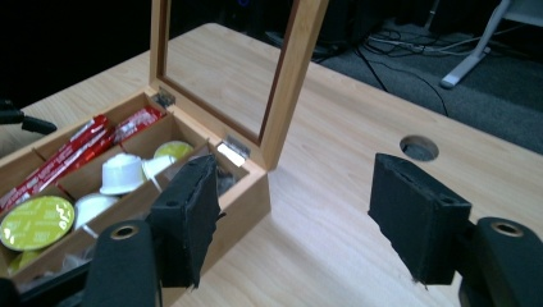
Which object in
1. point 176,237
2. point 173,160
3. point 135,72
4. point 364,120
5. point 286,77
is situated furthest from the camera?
point 135,72

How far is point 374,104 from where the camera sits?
0.442 metres

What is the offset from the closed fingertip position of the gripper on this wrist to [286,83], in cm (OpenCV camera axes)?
(0.4, -6.5, 12.2)

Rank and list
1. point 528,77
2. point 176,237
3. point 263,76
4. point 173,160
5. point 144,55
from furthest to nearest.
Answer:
point 528,77, point 144,55, point 173,160, point 263,76, point 176,237

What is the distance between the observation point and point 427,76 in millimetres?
1545

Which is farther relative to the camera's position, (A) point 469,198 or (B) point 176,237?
(A) point 469,198

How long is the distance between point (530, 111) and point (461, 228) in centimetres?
174.2

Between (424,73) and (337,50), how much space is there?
20.36 inches

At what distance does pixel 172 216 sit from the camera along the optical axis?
6.8 cm

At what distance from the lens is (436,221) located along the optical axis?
67mm

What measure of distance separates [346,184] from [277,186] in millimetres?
85

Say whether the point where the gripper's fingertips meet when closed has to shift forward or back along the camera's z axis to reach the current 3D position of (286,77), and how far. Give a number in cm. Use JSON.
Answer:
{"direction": "forward", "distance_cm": 12.0}

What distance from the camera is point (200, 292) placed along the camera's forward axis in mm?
270

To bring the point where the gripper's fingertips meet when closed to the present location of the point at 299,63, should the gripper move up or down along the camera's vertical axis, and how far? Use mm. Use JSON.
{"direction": "up", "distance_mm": 79}

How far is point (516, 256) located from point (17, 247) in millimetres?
322

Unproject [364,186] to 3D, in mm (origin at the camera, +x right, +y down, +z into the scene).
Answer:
(115, 40, 342)

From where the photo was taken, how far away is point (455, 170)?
1.145 ft

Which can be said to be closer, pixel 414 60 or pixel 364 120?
pixel 364 120

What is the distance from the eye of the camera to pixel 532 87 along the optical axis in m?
1.434

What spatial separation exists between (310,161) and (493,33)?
1.904 metres

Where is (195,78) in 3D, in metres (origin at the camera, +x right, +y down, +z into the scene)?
(-0.090, -0.089, 0.330)

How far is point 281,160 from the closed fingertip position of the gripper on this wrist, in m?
0.262

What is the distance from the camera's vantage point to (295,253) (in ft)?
0.952

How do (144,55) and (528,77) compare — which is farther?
(528,77)

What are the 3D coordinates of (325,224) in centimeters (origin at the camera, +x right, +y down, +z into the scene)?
(6.1, 7.9, 31.0)

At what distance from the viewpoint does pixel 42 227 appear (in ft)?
0.812

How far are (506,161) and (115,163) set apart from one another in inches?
18.41
